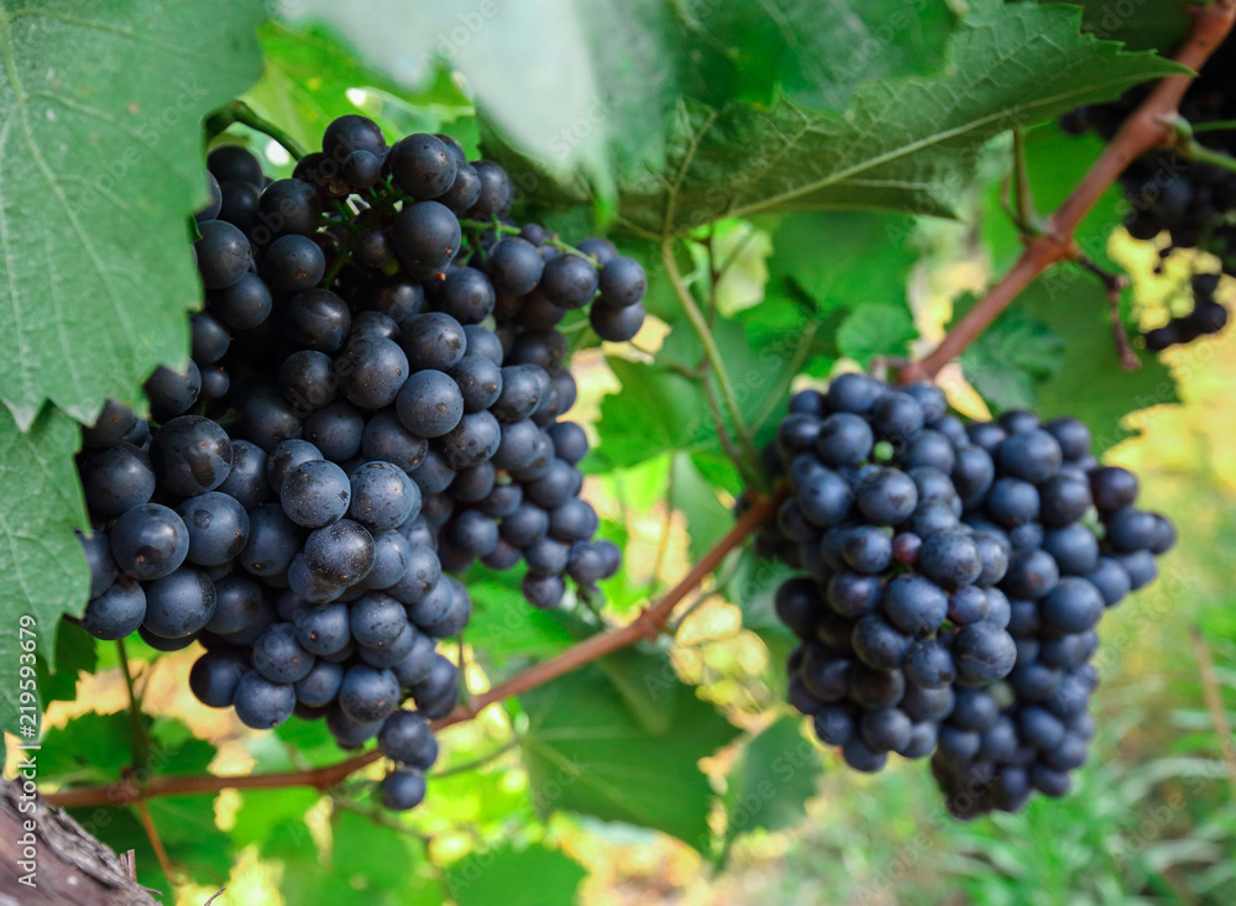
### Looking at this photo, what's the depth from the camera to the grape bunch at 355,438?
around 24.0 centimetres

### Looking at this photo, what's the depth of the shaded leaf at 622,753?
around 40.4 centimetres

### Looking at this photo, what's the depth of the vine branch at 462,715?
around 31.2 centimetres

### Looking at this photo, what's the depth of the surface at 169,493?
around 22.5 centimetres

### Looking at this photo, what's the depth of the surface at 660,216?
around 30.9 centimetres

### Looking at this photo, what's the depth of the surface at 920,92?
around 29.1 centimetres

